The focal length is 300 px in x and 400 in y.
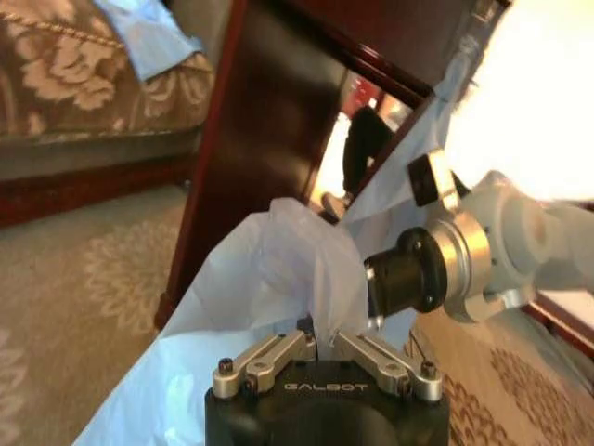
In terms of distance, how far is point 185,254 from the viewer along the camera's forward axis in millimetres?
730

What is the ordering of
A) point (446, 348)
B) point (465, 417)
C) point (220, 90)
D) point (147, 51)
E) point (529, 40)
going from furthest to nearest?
point (529, 40) → point (446, 348) → point (465, 417) → point (147, 51) → point (220, 90)

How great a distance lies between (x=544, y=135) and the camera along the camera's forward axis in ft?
6.804

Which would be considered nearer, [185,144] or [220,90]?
[220,90]

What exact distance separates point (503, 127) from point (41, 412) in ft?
8.633

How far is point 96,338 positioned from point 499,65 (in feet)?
8.322

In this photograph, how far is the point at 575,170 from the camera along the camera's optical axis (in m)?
2.048

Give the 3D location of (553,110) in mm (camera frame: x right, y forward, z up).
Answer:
(1711, 2031, 583)

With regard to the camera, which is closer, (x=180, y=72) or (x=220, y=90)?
(x=220, y=90)

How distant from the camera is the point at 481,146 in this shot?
87.76 inches

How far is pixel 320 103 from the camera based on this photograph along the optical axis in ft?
4.214

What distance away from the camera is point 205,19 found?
3.623 ft

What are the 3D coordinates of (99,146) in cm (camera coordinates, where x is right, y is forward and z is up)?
(-55.3, 82.2, 16.2)

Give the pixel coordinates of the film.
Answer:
(279, 268)

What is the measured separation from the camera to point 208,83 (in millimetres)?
1065

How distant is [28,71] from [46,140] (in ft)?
0.353

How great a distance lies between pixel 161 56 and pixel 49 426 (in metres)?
0.708

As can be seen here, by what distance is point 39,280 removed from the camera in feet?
2.363
